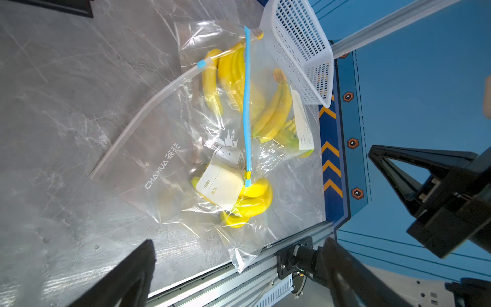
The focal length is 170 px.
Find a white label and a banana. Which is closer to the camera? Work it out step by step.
White label: pixel (220, 183), depth ≈ 28.7 cm
Banana: pixel (277, 122), depth ≈ 39.0 cm
Depths: 28.7 < 39.0
Closer: white label
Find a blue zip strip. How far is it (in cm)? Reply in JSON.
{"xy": [248, 31], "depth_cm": 29.9}
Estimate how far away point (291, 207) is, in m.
0.568
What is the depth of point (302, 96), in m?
0.593
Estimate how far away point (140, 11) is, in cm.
30.9
